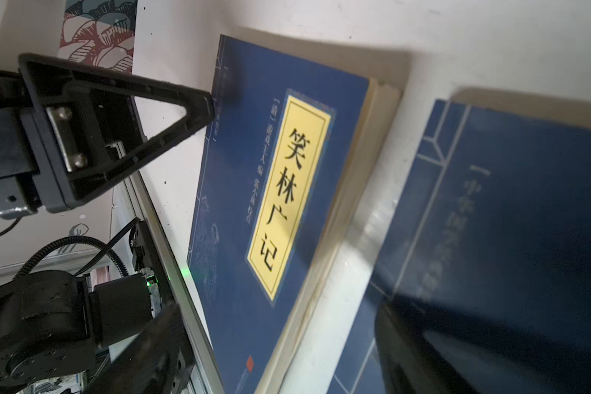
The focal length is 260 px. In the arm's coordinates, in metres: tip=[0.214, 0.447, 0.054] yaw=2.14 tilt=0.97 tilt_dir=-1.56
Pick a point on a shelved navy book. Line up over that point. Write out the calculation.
Shelved navy book: at (513, 263)
Where the gripper would land: (345, 282)
Offset right in the image ~ 0.059 m
Offset up in the image ~ 0.027 m
Image right, in the arm's axes = (cos(yaw), sin(yaw)) = (cos(2.14), sin(2.14)) = (-0.539, 0.842)
Image up, in the arm's axes = (-sin(yaw), cos(yaw)) = (-0.842, -0.539)
Move = offset right * image right + offset up * image up = 0.059 * (-0.539, 0.842) + 0.027 * (-0.842, -0.539) = (-0.055, 0.035) m
New position = tip + move = (0.214, 0.447) + (-0.055, 0.035) = (0.159, 0.482) m
Distance to move = sqrt((-0.055)**2 + 0.035**2) = 0.065 m
Lined up before the move (within 0.02 m)? 0.065 >= 0.02, so no
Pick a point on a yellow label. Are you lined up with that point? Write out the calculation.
Yellow label: at (305, 124)
Where the gripper would land: (345, 282)
Offset right in the image ~ -0.008 m
Offset up in the image ~ 0.068 m
Image right, in the arm's axes = (cos(yaw), sin(yaw)) = (cos(2.14), sin(2.14)) = (-0.539, 0.842)
Image up, in the arm's axes = (-sin(yaw), cos(yaw)) = (-0.842, -0.539)
Move = offset right * image right + offset up * image up = -0.008 * (-0.539, 0.842) + 0.068 * (-0.842, -0.539) = (-0.053, -0.043) m
New position = tip + move = (0.214, 0.447) + (-0.053, -0.043) = (0.161, 0.404) m
Distance to move = sqrt((-0.053)**2 + (-0.043)**2) = 0.068 m
Lined up (within 0.02 m)? 0.068 >= 0.02, so no
